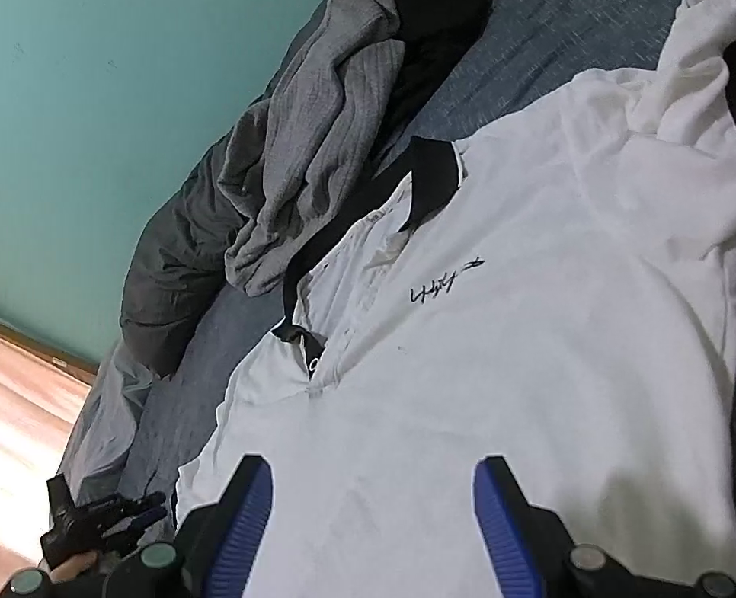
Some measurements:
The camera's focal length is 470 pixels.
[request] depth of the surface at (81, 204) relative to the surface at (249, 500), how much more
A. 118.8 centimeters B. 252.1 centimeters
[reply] A. 118.8 centimeters
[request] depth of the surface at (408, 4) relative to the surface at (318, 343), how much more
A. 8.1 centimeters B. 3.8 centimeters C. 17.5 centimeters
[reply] C. 17.5 centimeters
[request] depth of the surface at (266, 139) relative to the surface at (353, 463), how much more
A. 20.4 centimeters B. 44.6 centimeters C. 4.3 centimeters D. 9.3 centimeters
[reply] B. 44.6 centimeters
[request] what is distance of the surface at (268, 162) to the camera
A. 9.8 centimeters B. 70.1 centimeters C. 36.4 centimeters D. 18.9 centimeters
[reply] B. 70.1 centimeters
